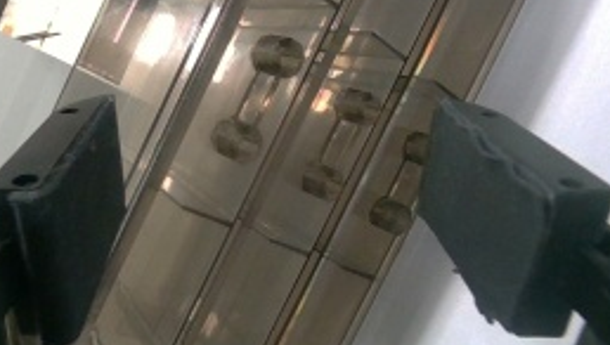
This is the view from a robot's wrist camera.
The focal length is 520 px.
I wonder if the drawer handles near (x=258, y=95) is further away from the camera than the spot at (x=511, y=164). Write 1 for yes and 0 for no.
1
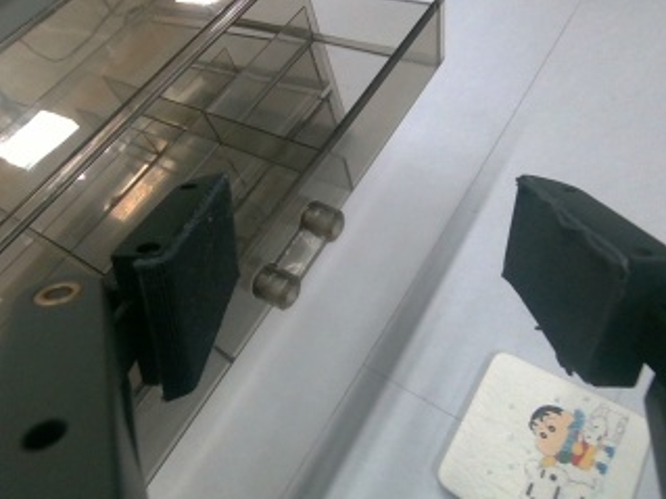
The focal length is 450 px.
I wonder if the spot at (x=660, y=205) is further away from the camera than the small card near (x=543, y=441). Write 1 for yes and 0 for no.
1
